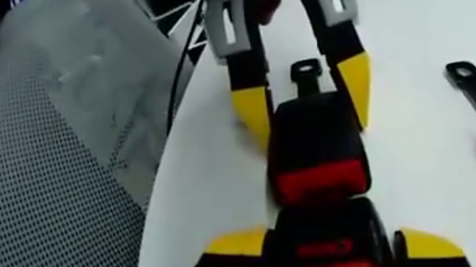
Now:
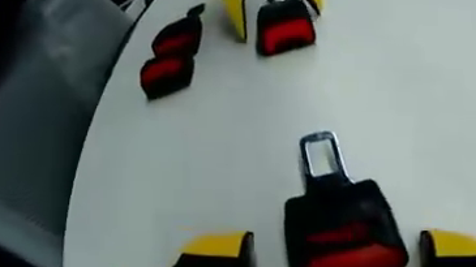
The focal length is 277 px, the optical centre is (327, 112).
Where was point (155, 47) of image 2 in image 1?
[280, 184]
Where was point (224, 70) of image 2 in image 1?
hidden
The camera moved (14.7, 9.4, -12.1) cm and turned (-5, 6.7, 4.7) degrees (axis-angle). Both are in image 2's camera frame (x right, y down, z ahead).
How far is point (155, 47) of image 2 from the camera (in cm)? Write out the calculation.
In image 1: (280, 184)
Lens distortion: too large to triangulate
Estimated depth ≈ 24.6 cm
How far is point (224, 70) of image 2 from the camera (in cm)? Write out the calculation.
In image 1: hidden, so can't triangulate
Estimated depth ≈ 24.1 cm
